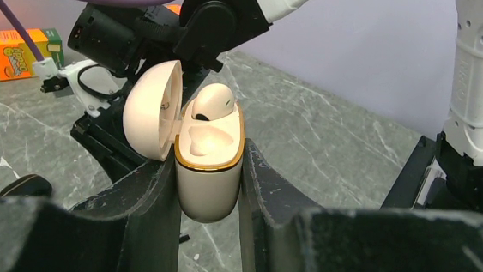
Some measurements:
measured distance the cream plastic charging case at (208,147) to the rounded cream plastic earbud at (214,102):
2 centimeters
